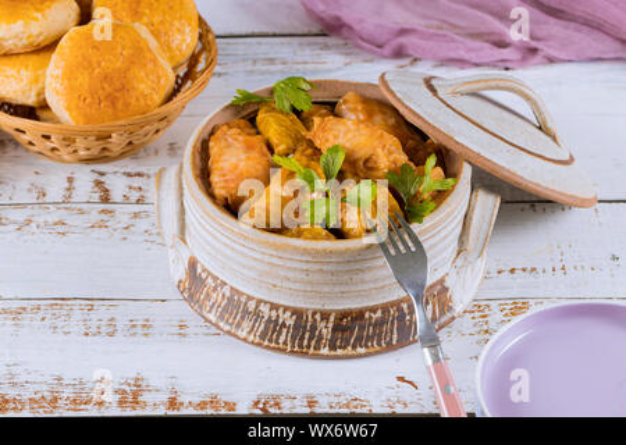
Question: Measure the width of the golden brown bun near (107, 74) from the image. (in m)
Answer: 0.098 metres

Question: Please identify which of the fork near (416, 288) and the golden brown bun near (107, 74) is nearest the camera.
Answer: the fork

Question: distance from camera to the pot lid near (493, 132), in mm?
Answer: 832 millimetres

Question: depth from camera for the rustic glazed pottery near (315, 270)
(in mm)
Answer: 775 millimetres

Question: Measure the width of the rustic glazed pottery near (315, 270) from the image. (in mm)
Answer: 225 millimetres

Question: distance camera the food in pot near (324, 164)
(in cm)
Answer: 80.4 centimetres

